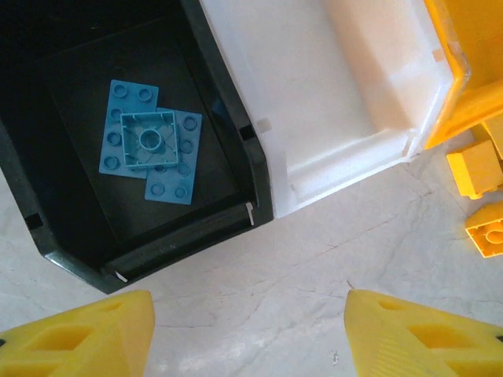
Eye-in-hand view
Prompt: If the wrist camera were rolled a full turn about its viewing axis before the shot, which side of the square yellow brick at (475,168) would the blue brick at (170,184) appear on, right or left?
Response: left

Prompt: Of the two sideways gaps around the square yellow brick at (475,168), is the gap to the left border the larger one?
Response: yes

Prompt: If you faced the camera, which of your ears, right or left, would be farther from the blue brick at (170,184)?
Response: left

